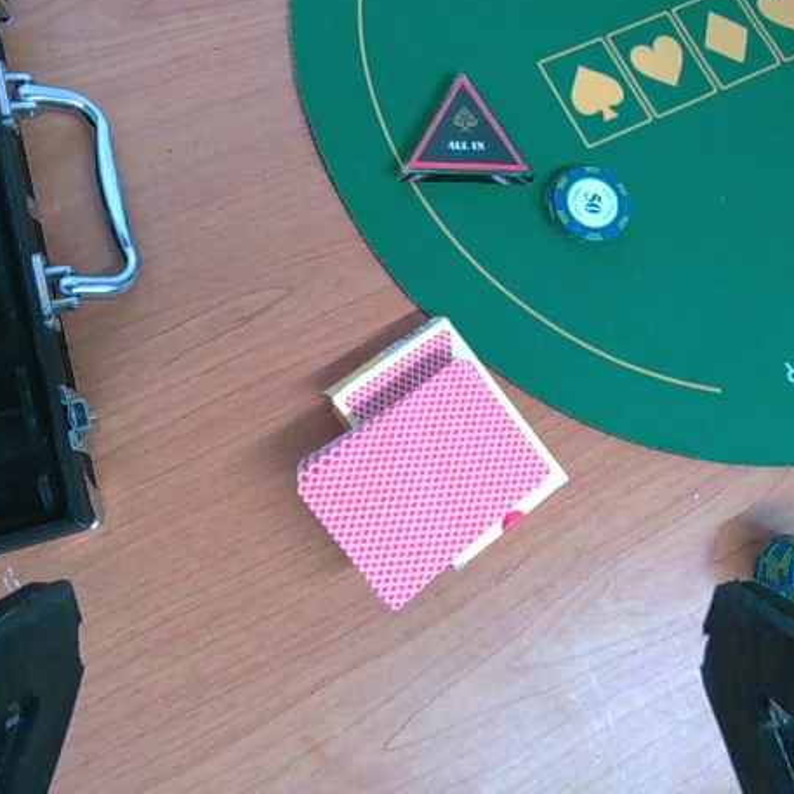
> From the viewpoint of someone facing the lens, which side is the dark triangular button @ x=466, y=143 on when compared to the chip @ x=586, y=195, right or left?
a. right
b. left
a
> If a printed copy of the photo were rotated by 180 degrees twice, where would the chip @ x=586, y=195 be, left or right?
a. left
b. right
b
